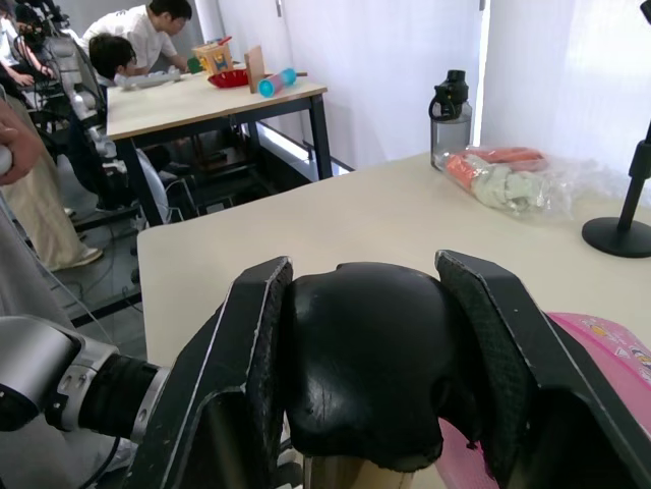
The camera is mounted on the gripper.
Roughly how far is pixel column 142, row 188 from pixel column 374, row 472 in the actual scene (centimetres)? I get 151.2 cm.
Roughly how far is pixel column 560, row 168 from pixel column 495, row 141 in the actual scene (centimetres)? I get 27.0 cm.
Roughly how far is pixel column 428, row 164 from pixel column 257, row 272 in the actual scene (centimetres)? I get 86.8 cm.
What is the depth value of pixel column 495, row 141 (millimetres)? 912 mm.
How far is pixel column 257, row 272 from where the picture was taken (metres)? Approximately 0.082 m.
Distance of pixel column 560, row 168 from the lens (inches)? I'd say 26.1 in.
